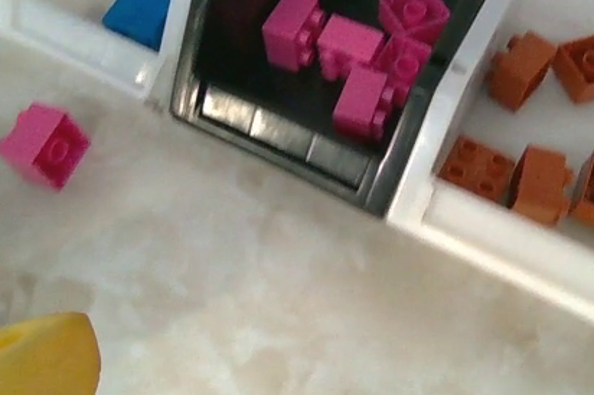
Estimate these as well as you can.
[request] To place the orange brick seen at <476, 167> at the pink brick seen at <293, 26>, which direction across the image would it travel, left or right? Format: JSON
[reply] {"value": "left"}
[request] In the image, should the pink brick seen at <293, 26> move up or down to reach the magenta brick seen at <46, 146>? Format: JSON
[reply] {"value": "down"}
[request] In this image, would the magenta brick seen at <46, 146> be right or left of the orange brick seen at <476, 167>? Format: JSON
[reply] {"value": "left"}
[request] To reach the orange brick seen at <476, 167> in this image, which way should the pink brick seen at <293, 26> go vertically? Format: JSON
[reply] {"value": "down"}
